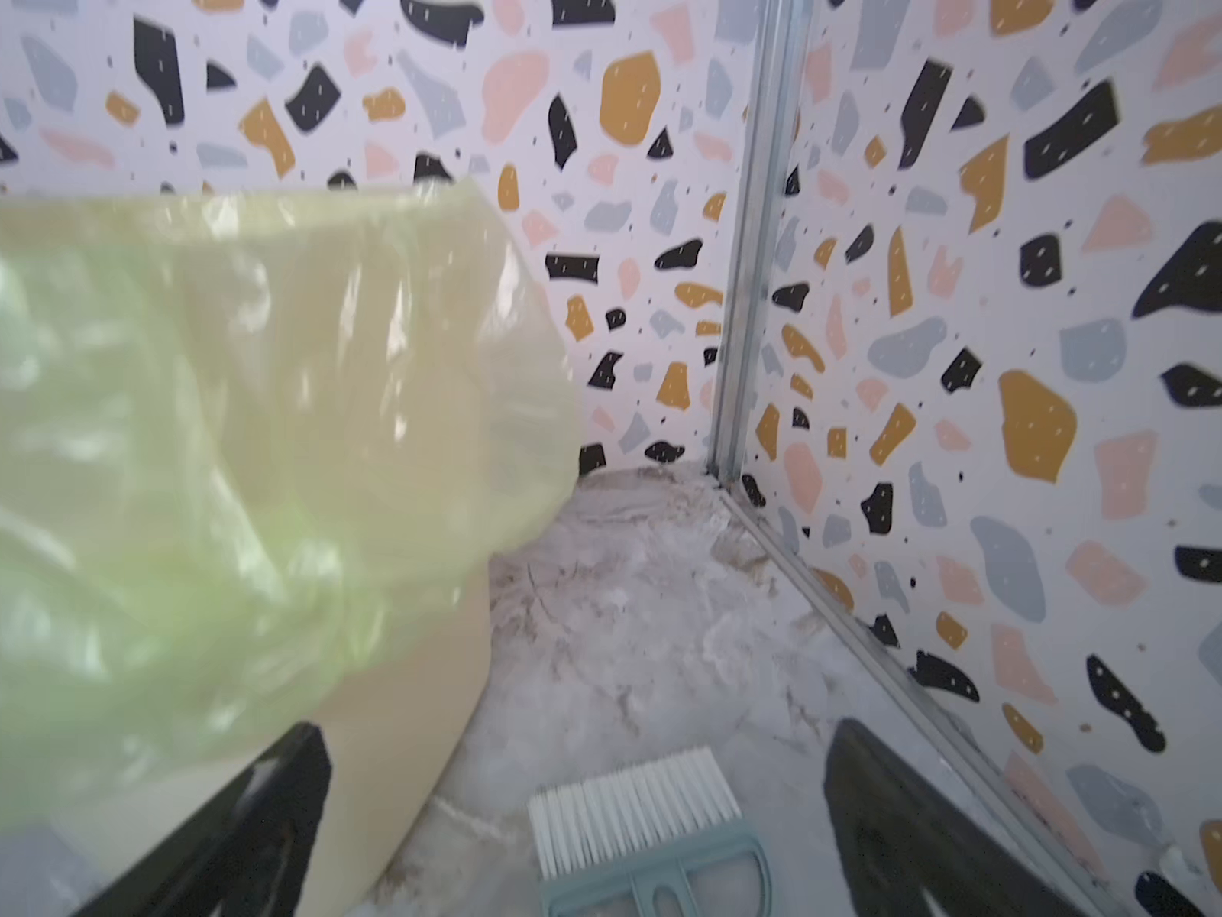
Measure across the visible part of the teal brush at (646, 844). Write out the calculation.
Physical size ≈ 10.6 cm
Edges: (539, 860), (751, 829)
Apparent size = √((751 − 539)² + (860 − 829)²) = 214 px
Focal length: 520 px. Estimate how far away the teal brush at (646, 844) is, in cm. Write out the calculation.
Depth = focal length × physical size / apparent size = 520 × 10.6 / 214 = 25.8 cm
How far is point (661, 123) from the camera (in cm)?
45.4
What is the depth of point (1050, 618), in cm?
29.7
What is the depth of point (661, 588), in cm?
40.7
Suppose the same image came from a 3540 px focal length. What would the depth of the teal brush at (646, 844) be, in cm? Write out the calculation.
Depth = focal length × physical size / apparent size = 3540 × 10.6 / 214 = 175.3 cm
